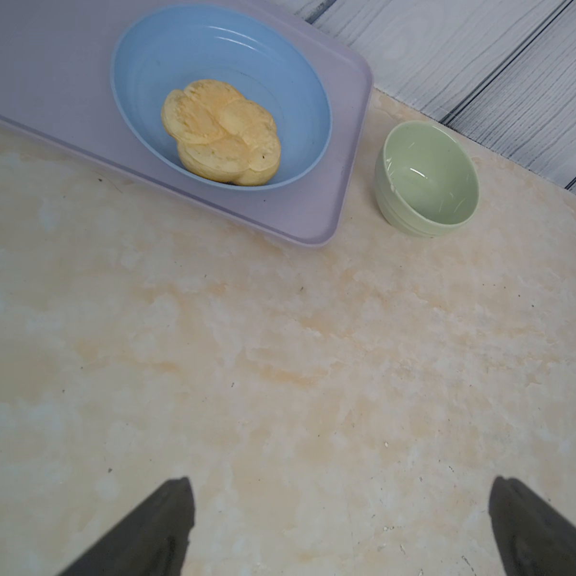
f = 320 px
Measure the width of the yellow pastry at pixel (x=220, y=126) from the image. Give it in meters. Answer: 0.093m
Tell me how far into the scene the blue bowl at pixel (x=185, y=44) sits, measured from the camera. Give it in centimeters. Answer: 31.6cm
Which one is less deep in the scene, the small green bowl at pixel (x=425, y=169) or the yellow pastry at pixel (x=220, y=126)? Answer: the yellow pastry
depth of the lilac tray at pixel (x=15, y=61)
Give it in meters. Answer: 0.264m
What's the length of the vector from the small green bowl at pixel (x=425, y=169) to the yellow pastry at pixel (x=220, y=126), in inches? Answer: 8.5in
